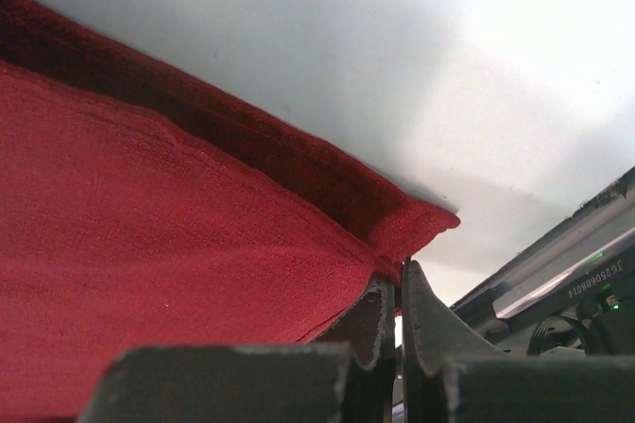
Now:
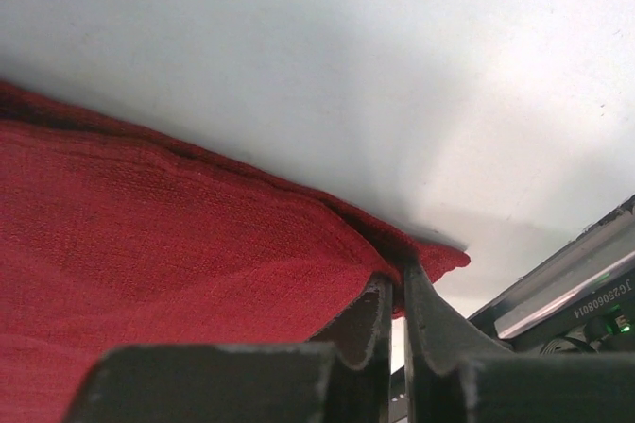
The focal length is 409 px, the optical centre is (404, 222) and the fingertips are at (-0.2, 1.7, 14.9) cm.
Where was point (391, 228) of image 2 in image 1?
[386, 181]
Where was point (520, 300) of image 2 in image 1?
[517, 281]
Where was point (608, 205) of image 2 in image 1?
[600, 183]
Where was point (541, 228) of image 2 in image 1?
[541, 200]
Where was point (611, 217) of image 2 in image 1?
[606, 200]
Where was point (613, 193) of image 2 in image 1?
[607, 170]
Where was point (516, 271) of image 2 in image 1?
[515, 245]
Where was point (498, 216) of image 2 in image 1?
[500, 185]
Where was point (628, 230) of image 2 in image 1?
[622, 214]
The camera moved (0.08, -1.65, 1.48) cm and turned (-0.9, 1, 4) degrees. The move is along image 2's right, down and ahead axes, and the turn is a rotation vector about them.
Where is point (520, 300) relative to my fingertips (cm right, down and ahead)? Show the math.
Same point in image 1: (517, 281)
Lens distortion: small
Without the rotation = (517, 281) rotated by (0.9, -1, -4) degrees = (513, 266)
Parallax in y = 266 - 300 = -34 px
Pixels from centre = 266 - 222 = 44 px
Depth = (focal length * move down - pixels from centre * move ahead) / parallax = (409 * (-1.65) - 44 * 1.48) / (-34) = (-674.85 - 65.12) / (-34) = -739.97 / (-34) = 21.8 cm
Right of the camera = (x - centre x) * depth / focal length = (520 - 404) * 21.8 / 409 = 6.2 cm
Down from the camera = (y - centre y) * depth / focal length = (300 - 222) * 21.8 / 409 = 4.2 cm
From the fingertips = (right, down, depth) - fingertips = (6.2, 4.2, 21.8) - (-0.2, 1.7, 14.9) = (6.4, 2.5, 6.9) cm
Between the fingers? no
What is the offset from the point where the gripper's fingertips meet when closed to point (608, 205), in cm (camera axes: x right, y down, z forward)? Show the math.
Same point in image 1: (600, 183)
Lens distortion: small
Without the rotation = (600, 183) rotated by (0.9, -1, -4) degrees = (588, 164)
Parallax in y = 164 - 205 = -41 px
Pixels from centre = 164 - 222 = -58 px
Depth = (focal length * move down - pixels from centre * move ahead) / parallax = (409 * (-1.65) - (-58) * 1.48) / (-41) = (-674.85 - (-85.84)) / (-41) = -589.01 / (-41) = 14.4 cm
Right of the camera = (x - centre x) * depth / focal length = (608 - 404) * 14.4 / 409 = 7.2 cm
Down from the camera = (y - centre y) * depth / focal length = (205 - 222) * 14.4 / 409 = -0.6 cm
From the fingertips = (right, down, depth) - fingertips = (7.2, -0.6, 14.4) - (-0.2, 1.7, 14.9) = (7.4, -2.3, -0.5) cm
Between the fingers? no
